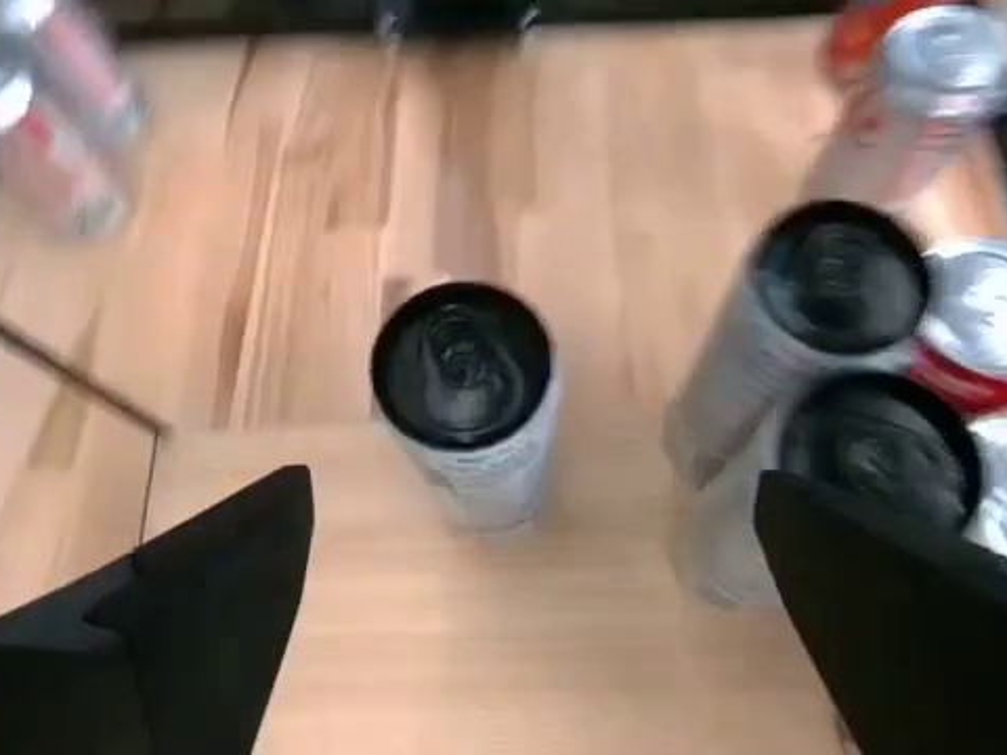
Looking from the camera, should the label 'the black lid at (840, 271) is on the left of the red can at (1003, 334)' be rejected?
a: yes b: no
b: no

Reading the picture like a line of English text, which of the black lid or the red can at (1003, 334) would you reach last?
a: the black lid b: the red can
b: the red can

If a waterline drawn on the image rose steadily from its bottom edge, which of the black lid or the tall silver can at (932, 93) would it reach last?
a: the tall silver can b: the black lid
a: the tall silver can

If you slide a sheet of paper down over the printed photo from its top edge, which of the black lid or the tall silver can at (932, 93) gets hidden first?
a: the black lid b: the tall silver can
b: the tall silver can

